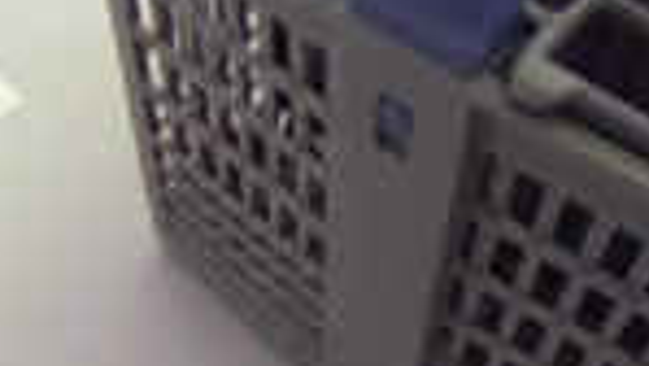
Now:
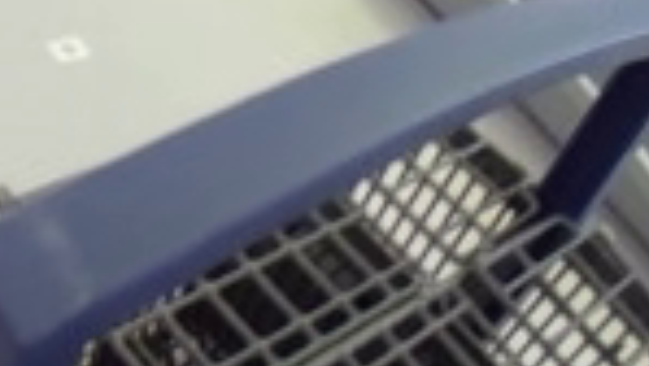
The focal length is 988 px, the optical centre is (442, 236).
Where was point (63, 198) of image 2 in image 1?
moved
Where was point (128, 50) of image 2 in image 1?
out of view
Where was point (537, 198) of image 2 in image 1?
out of view
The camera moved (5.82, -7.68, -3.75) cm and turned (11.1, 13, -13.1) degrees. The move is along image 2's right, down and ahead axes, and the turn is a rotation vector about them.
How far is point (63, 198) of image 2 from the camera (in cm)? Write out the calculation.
Match in image 1: it moved, so can't triangulate
Depth ≈ 10.9 cm
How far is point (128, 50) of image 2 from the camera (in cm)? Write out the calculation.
Match in image 1: out of view, so can't triangulate
Depth ≈ 45.6 cm
